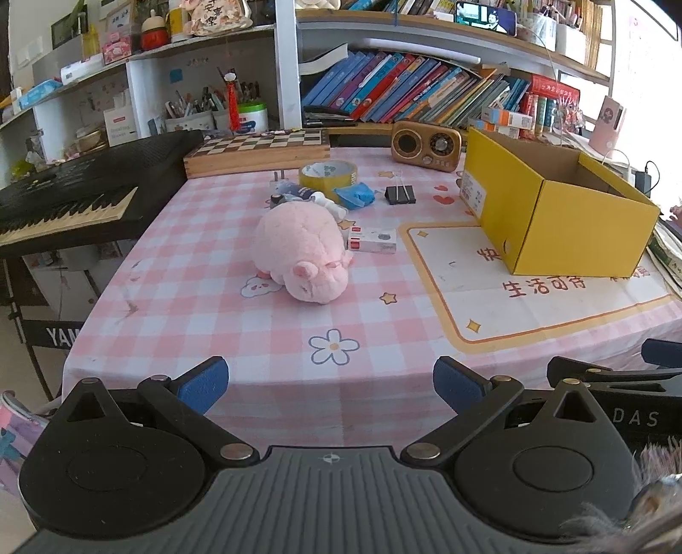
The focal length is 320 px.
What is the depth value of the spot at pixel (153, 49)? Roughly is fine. 52 cm.
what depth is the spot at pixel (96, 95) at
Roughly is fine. 73 cm.
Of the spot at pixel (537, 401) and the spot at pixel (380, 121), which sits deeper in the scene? The spot at pixel (380, 121).
